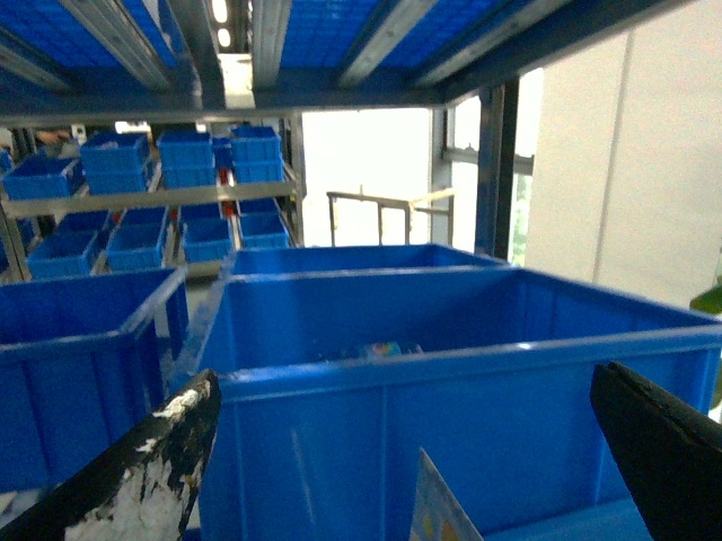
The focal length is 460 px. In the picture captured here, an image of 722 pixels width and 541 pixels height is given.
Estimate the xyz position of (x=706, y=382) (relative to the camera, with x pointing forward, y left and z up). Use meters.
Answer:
(0.404, -0.298, -0.092)

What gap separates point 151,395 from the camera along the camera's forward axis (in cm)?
58.0

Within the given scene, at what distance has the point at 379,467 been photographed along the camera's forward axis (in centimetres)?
32.9

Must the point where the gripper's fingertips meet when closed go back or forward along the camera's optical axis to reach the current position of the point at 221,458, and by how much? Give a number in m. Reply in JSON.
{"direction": "forward", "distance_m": 0.197}

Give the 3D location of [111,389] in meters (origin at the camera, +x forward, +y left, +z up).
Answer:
(0.503, 0.290, -0.122)

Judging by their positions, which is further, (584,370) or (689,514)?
(584,370)

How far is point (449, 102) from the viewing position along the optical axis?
88.8cm

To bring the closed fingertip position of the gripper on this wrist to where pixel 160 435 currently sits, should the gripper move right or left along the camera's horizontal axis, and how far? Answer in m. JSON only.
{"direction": "left", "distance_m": 0.044}

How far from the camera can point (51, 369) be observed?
18.79 inches

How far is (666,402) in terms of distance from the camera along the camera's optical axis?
3.22 inches

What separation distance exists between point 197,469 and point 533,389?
310mm

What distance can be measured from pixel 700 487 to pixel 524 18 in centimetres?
63.6

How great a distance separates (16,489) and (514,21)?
0.810m

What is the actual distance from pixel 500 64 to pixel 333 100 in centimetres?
30.7

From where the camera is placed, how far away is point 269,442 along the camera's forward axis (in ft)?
0.995

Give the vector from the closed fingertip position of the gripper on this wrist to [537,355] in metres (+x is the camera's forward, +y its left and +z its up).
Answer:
(0.241, -0.115, -0.034)

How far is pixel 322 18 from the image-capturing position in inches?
24.32

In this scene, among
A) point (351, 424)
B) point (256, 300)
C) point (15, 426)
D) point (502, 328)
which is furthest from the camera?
point (502, 328)

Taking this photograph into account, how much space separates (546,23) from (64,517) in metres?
0.691

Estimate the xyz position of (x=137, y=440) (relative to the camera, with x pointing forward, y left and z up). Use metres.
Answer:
(0.075, 0.039, -0.027)

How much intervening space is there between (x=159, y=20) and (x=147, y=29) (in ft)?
0.096

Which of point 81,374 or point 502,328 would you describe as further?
point 502,328

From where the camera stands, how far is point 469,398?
0.336 m

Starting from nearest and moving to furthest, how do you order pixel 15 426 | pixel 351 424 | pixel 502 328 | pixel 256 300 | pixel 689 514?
1. pixel 689 514
2. pixel 351 424
3. pixel 15 426
4. pixel 256 300
5. pixel 502 328

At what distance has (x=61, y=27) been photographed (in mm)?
571

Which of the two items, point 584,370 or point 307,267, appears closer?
point 584,370

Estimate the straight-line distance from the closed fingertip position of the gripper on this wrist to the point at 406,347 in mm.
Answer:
606
